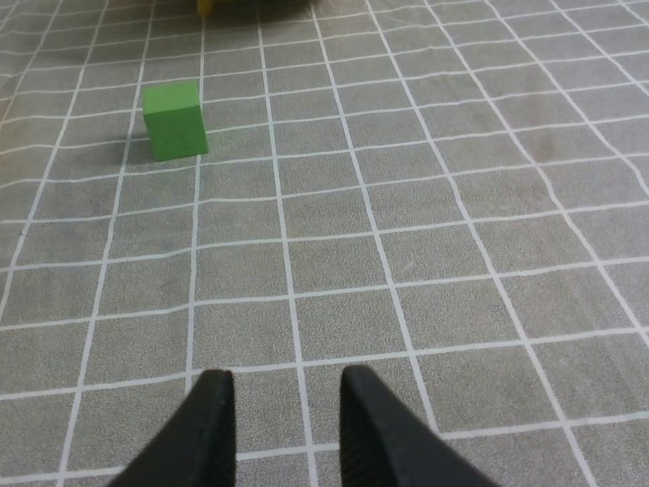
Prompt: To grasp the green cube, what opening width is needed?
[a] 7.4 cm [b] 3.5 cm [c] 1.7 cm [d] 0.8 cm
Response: b

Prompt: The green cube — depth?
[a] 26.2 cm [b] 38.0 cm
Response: b

